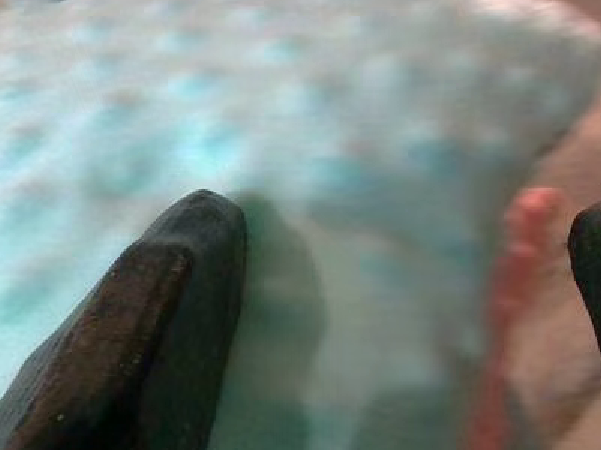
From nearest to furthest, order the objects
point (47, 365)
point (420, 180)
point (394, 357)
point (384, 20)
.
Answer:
point (47, 365) → point (394, 357) → point (420, 180) → point (384, 20)

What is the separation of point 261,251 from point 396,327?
27 millimetres

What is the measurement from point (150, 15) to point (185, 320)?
0.154m

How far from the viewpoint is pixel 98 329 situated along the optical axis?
6.7cm

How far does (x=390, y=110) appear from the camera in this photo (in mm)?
137

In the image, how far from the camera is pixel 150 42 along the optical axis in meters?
0.180

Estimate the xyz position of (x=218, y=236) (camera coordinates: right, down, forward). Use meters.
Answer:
(-0.012, 0.001, 0.090)

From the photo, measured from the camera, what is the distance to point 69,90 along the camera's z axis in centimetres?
16.0

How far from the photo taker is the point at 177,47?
17.3cm

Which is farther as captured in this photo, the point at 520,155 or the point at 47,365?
the point at 520,155

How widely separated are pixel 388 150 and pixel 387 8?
0.259 feet

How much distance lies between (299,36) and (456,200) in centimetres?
7.3

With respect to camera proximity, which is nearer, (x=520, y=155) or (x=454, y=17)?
(x=520, y=155)

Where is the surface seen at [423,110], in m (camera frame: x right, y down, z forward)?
(0.028, -0.027, 0.138)

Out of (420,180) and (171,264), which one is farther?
(420,180)

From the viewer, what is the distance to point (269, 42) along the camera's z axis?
0.167 metres

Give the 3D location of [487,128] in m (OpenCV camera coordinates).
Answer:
(0.044, -0.023, 0.140)

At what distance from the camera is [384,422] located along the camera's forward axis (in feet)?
0.299

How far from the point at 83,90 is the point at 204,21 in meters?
0.048

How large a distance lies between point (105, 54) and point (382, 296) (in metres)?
0.119

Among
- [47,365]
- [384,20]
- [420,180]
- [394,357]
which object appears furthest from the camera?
[384,20]

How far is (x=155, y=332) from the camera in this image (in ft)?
0.221

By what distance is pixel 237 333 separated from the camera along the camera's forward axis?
0.102 metres
